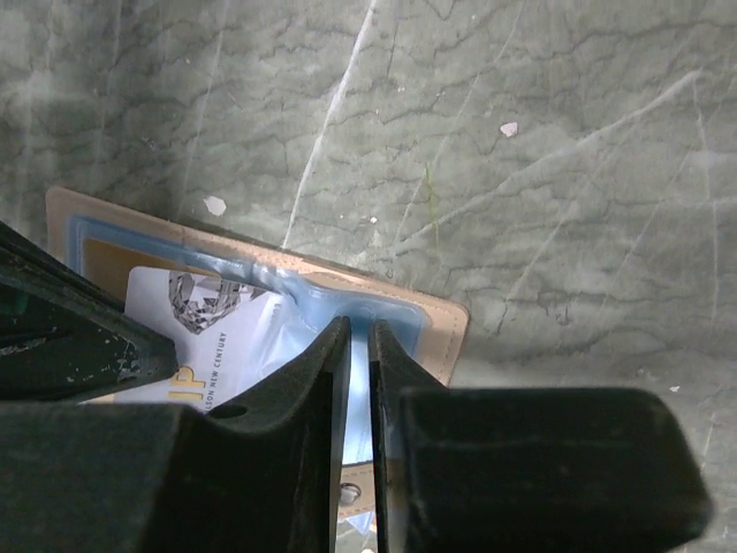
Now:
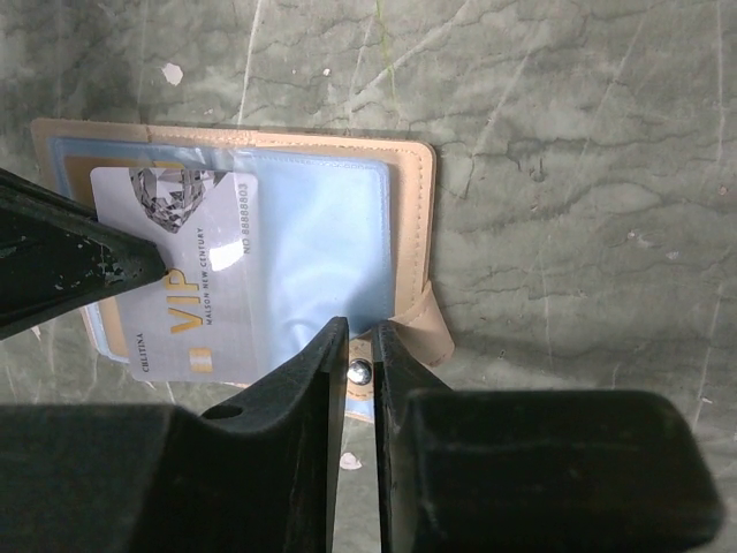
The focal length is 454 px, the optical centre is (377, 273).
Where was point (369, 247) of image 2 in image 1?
hidden
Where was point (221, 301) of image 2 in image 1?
hidden
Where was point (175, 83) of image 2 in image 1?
[217, 214]
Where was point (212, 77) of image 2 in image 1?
[257, 213]
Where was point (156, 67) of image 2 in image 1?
[198, 198]
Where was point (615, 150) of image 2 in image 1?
[630, 304]
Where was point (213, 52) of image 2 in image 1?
[260, 192]
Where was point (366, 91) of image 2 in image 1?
[411, 239]
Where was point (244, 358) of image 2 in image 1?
hidden
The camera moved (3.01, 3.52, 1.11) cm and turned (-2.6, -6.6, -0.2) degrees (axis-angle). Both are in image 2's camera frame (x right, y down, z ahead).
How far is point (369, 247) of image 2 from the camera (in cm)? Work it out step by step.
In image 1: hidden, so can't triangulate
Depth: about 14.0 cm
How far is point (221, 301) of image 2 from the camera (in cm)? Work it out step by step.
In image 1: hidden, so can't triangulate
Depth: about 16.4 cm
